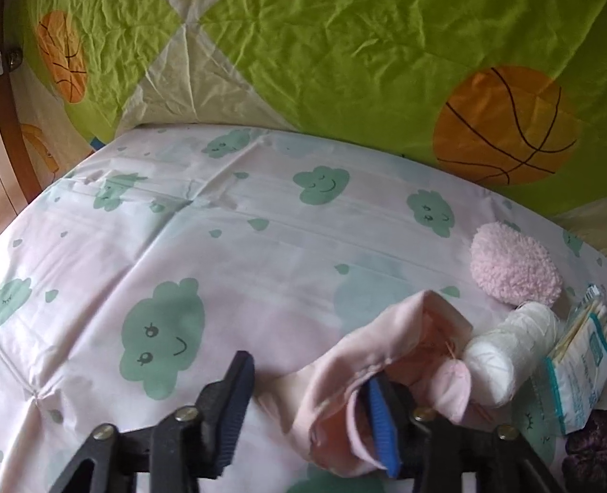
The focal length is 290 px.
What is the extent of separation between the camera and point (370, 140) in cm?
27.5

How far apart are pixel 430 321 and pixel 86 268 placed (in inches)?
8.01

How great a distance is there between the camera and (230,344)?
0.422 ft

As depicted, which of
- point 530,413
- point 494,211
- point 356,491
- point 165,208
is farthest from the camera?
point 494,211

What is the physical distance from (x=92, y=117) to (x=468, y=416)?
0.53m

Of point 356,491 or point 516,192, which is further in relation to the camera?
point 516,192

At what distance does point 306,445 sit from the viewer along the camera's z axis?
8.4 cm

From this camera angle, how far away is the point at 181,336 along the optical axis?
5.03 inches

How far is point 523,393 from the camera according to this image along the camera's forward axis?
0.11m

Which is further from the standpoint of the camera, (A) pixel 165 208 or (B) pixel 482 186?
(B) pixel 482 186

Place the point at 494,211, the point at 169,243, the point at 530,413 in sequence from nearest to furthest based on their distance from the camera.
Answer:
the point at 530,413, the point at 169,243, the point at 494,211

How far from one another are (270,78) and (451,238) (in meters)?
0.22

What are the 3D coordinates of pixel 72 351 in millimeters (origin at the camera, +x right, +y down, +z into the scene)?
(-125, 51, 111)

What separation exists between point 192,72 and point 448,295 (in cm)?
31.2

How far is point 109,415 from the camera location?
0.09 m

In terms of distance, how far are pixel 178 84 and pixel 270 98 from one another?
11.0 centimetres

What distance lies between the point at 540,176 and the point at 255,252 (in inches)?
11.63

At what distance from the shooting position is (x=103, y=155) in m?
0.28

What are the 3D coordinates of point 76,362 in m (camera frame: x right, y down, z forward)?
(-0.120, 0.055, 0.108)

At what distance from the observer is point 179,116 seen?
309mm

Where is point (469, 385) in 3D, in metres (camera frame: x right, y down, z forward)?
(0.066, 0.052, 0.090)

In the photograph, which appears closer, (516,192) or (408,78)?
(408,78)

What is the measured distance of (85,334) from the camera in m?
0.12
